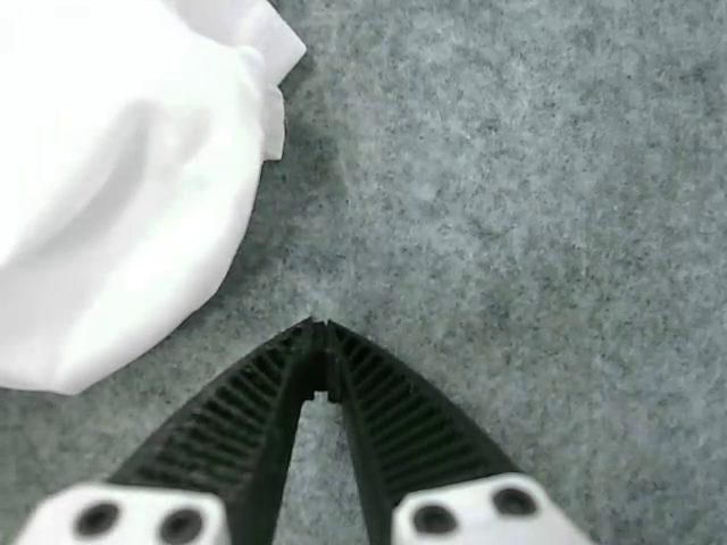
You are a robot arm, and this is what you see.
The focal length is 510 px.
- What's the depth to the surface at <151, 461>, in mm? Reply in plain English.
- The distance from the camera to the surface at <151, 461> is 85 mm.
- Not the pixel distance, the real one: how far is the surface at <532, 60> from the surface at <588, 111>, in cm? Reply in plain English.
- The vector from the surface at <532, 60> to the surface at <588, 111> has a length of 2.0 cm.
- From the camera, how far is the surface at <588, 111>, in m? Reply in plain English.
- Relative to the camera, the surface at <588, 111> sits at a depth of 0.139 m.
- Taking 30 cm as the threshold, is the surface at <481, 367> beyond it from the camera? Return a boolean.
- False
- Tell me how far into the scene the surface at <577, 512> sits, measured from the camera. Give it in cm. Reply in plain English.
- The surface at <577, 512> appears at a camera distance of 13.4 cm.
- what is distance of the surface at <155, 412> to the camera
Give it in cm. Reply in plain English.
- The surface at <155, 412> appears at a camera distance of 13.8 cm.
